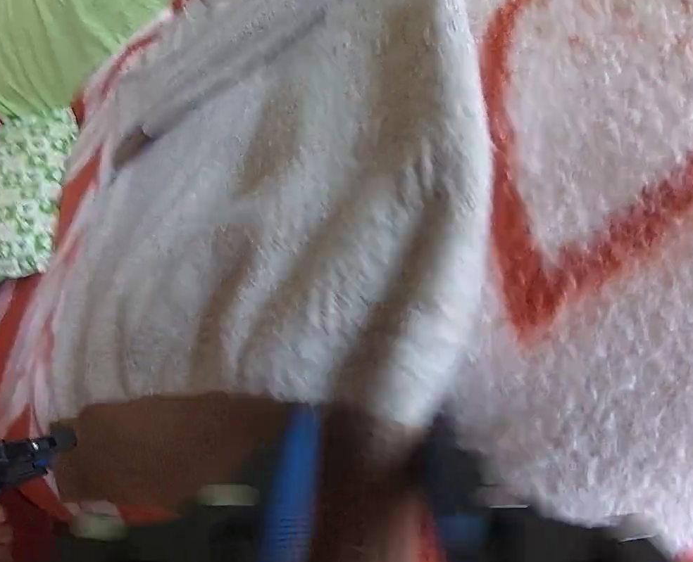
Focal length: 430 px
- From the camera's point of view, is the spot at pixel column 39, row 329 or the spot at pixel column 472, row 508 farther away? Reply in plain English.
- Of the spot at pixel column 472, row 508 and the spot at pixel column 39, row 329, the one with the larger depth is the spot at pixel column 39, row 329.
- Which of the spot at pixel column 648, row 77 or the spot at pixel column 97, row 60 is the shorter distance from the camera? Reply in plain English.
- Weighing the spot at pixel column 648, row 77 against the spot at pixel column 97, row 60 for camera distance, the nearer is the spot at pixel column 648, row 77.
- What's the z-distance of the spot at pixel column 441, row 505 from the camera, in inches? No need to be exact. Reply in plain English.
- From the lens, the spot at pixel column 441, row 505 is about 3 in away.
- What distance separates the spot at pixel column 412, row 496 from the camera, in inches? No need to be exact. Reply in plain English.
- The depth of the spot at pixel column 412, row 496 is 4 in.
- depth of the spot at pixel column 392, row 548
I need it in inches. No need to be exact. Reply in plain English.
- The camera depth at the spot at pixel column 392, row 548 is 4 in.
